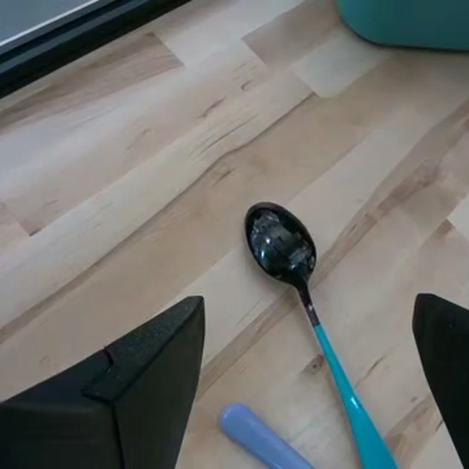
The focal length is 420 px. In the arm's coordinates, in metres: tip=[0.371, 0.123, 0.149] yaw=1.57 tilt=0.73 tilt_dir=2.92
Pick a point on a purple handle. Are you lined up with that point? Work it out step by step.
Purple handle: at (246, 430)
Going straight down, the gripper lands at: (238, 361)
Gap right in the image ~ 0.005 m
Gap up in the image ~ -0.038 m
Image right, in the arm's axes = (cos(yaw), sin(yaw)) = (cos(1.57), sin(1.57)) = (0.001, 1.000)
Image up, in the arm's axes = (-sin(yaw), cos(yaw)) = (-1.000, 0.001)
Move = gap right * image right + gap up * image up = 0.005 * (0.001, 1.000) + (-0.038) * (-1.000, 0.001) = (0.038, 0.005) m
Goal = tip + move = (0.371, 0.123) + (0.038, 0.005) = (0.409, 0.128) m
Length of the move = sqrt(0.038**2 + 0.005**2) = 0.038 m
Lined up (within 0.02 m)? 0.038 >= 0.02, so no
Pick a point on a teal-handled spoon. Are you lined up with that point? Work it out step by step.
Teal-handled spoon: at (282, 245)
Going straight down, the gripper lands at: (238, 361)
Gap right in the image ~ 0.025 m
Gap up in the image ~ 0.073 m
Image right, in the arm's axes = (cos(yaw), sin(yaw)) = (cos(1.57), sin(1.57)) = (0.001, 1.000)
Image up, in the arm's axes = (-sin(yaw), cos(yaw)) = (-1.000, 0.001)
Move = gap right * image right + gap up * image up = 0.025 * (0.001, 1.000) + 0.073 * (-1.000, 0.001) = (-0.073, 0.025) m
Goal = tip + move = (0.371, 0.123) + (-0.073, 0.025) = (0.298, 0.148) m
Length of the move = sqrt((-0.073)**2 + 0.025**2) = 0.077 m
Lined up (within 0.02 m)? 0.077 >= 0.02, so no
